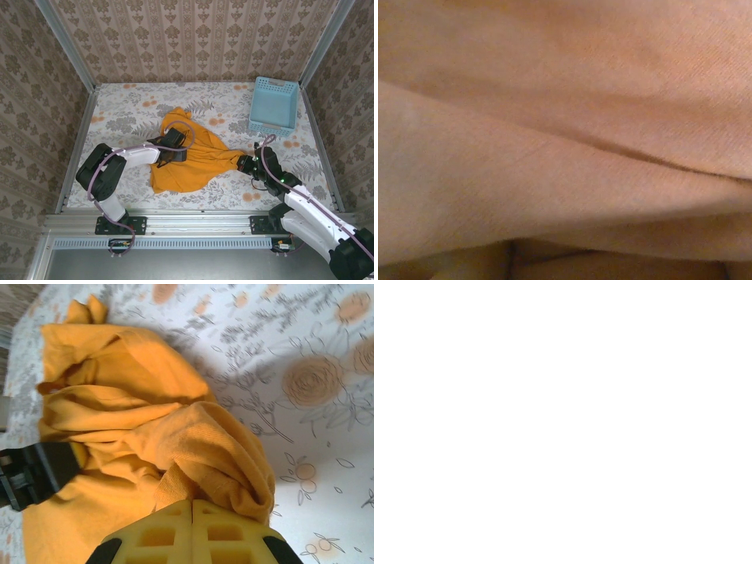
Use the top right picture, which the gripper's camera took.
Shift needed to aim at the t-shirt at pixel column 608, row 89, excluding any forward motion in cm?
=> Left 0.2 cm; up 4.6 cm
